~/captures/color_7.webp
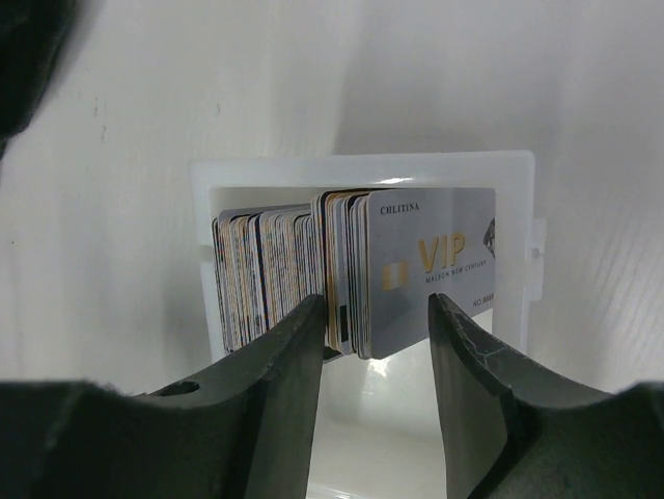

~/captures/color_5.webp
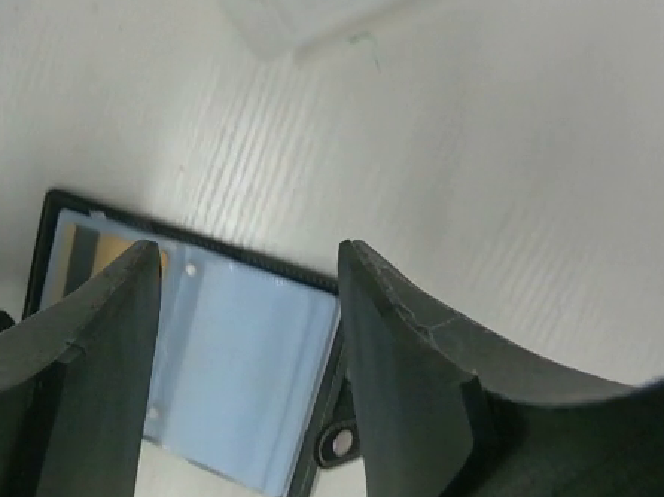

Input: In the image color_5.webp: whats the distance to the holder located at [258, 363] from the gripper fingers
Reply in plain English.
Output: 146 mm, roughly.
